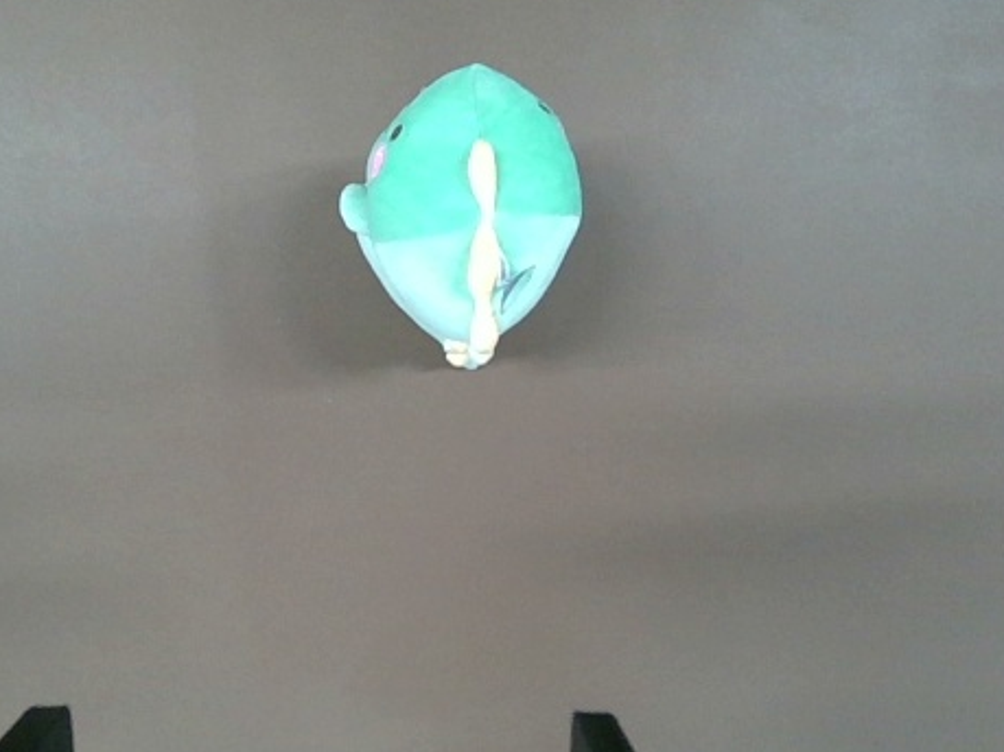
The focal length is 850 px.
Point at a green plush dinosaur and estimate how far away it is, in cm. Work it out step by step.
Position in the image: (464, 208)
Endpoints: (389, 292), (559, 122)
Apparent span = √((559 − 389)² + (292 − 122)²) = 240 px
True span ≈ 11.2 cm
Depth = focal length × true span / apparent span = 850 × 11.2 / 240 = 39.7 cm
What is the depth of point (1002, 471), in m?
0.570
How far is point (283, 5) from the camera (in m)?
0.526
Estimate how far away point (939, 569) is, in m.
0.585
